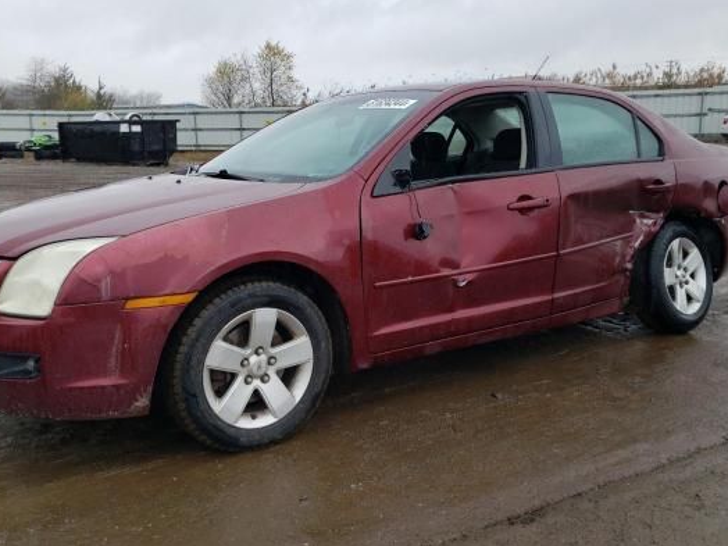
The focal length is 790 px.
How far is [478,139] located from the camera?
169 inches

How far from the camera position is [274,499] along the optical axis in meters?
2.97

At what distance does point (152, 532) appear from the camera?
273 cm

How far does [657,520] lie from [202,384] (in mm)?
1779

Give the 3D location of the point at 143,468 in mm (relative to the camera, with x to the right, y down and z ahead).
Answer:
(-900, 800, 3218)

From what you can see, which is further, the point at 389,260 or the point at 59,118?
the point at 59,118

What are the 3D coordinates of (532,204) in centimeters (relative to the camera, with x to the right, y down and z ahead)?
(88, -35, 413)

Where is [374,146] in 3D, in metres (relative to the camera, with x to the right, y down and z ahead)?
(0.05, -0.60, 3.77)

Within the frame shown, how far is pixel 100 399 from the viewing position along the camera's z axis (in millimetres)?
3054

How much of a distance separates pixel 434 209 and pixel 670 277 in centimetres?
196

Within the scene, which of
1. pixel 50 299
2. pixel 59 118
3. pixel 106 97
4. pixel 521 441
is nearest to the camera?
pixel 50 299

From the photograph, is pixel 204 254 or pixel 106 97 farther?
pixel 106 97

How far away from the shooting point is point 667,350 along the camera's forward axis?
4.79m

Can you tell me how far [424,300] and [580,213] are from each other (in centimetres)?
116

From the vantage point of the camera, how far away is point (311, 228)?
11.2ft

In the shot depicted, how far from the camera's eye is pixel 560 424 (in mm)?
3681

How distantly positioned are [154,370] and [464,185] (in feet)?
5.77

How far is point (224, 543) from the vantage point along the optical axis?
2660 mm

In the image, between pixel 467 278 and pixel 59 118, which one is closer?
pixel 467 278

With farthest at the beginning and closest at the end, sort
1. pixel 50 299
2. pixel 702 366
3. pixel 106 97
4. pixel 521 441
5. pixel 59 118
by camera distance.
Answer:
pixel 106 97 > pixel 59 118 > pixel 702 366 > pixel 521 441 > pixel 50 299

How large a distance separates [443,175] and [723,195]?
88.5 inches

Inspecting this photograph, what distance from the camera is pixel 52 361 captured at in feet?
9.71

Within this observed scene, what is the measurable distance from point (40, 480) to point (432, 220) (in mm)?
2037
